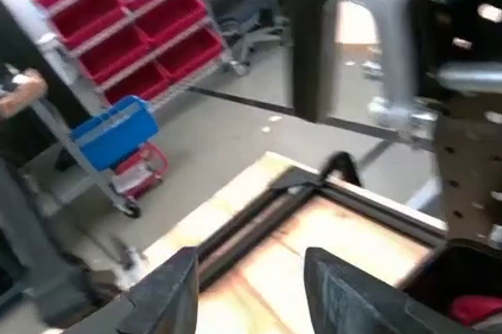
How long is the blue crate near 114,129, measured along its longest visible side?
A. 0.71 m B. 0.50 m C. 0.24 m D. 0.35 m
B

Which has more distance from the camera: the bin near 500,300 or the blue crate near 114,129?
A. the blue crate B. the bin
A

